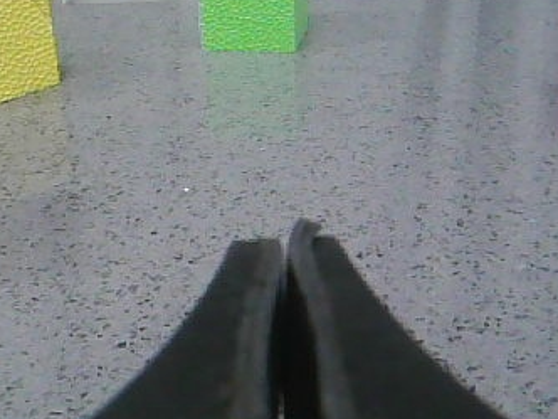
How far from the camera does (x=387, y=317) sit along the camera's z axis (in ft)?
0.32

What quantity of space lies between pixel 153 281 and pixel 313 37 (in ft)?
0.93

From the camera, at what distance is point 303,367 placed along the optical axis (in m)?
0.10

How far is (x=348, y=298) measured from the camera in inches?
4.03

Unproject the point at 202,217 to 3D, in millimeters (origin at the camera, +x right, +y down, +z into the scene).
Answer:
(-30, 3, 327)

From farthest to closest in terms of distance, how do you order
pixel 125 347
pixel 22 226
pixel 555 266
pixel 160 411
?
pixel 22 226, pixel 555 266, pixel 125 347, pixel 160 411

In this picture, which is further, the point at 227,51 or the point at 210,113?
the point at 227,51

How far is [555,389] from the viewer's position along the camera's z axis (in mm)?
237

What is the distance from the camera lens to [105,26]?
0.57m

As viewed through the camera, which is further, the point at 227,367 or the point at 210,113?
the point at 210,113

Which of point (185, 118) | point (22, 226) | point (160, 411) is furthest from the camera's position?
point (185, 118)

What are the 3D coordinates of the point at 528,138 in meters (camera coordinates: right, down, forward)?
(0.116, -0.033, 0.383)

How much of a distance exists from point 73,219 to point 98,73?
17.7 centimetres

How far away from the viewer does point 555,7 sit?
57.5 centimetres

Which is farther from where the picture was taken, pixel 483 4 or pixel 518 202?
pixel 483 4

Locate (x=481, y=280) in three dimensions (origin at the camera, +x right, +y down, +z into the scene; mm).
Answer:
(68, 23, 284)

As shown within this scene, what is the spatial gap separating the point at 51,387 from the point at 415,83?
0.911ft

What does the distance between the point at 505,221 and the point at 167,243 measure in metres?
0.13

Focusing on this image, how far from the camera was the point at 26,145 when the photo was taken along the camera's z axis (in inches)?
15.50

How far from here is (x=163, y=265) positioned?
11.73 inches

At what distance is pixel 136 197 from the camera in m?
0.34

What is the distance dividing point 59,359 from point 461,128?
0.22 meters

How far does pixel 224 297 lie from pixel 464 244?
0.21 m
